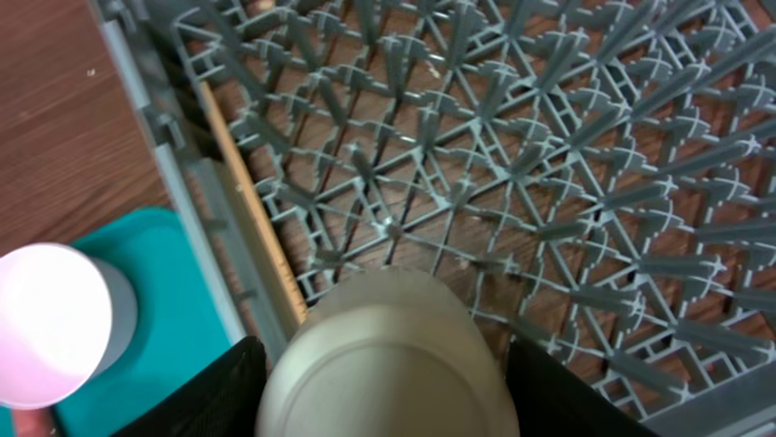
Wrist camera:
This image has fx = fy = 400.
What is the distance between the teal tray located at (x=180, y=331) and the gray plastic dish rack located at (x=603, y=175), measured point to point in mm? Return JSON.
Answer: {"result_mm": 371}
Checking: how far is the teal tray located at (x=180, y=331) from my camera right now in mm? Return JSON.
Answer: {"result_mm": 331}
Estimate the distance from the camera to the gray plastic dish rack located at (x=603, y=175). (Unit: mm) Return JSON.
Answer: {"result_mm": 310}
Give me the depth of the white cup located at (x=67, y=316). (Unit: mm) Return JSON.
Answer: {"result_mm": 331}
